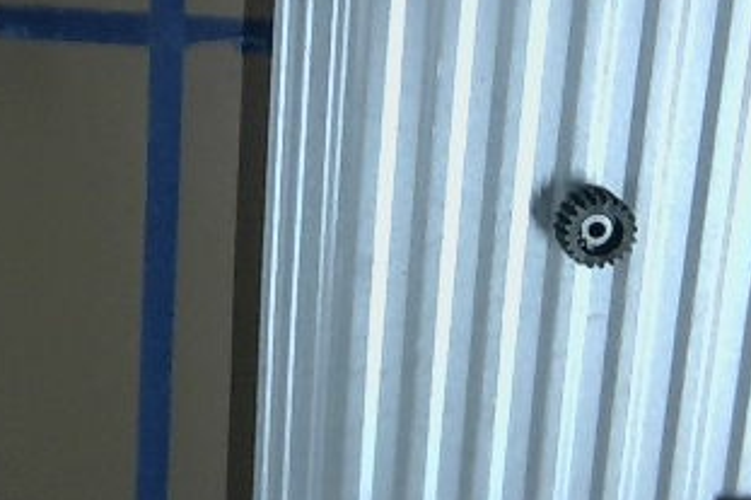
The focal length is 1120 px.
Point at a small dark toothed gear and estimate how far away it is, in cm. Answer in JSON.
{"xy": [595, 221], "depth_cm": 32.2}
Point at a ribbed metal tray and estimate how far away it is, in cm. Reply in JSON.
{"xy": [749, 49], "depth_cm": 31.5}
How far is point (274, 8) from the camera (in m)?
0.319
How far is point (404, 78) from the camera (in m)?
0.320
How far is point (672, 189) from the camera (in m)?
0.324
